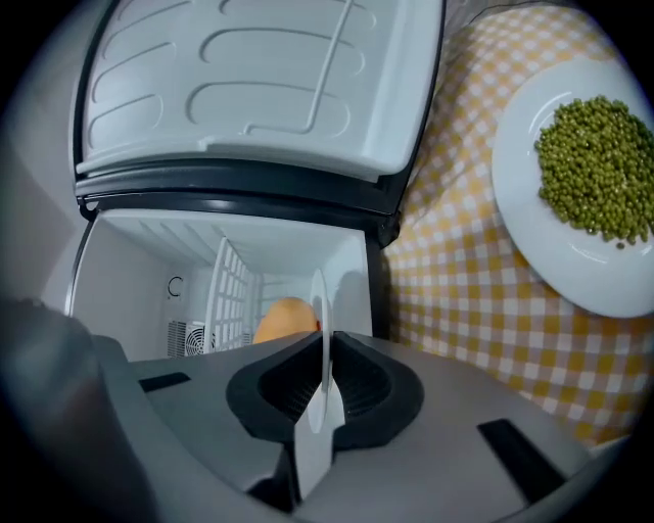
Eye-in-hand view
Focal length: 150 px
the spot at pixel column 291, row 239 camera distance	20 centimeters
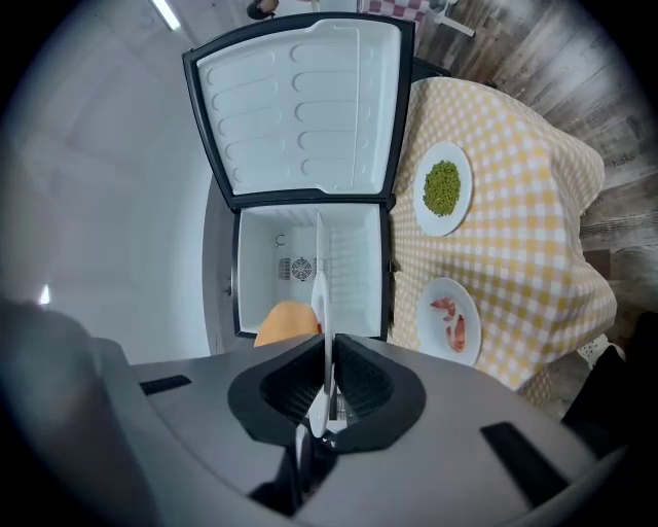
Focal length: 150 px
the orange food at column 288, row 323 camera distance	13 centimeters
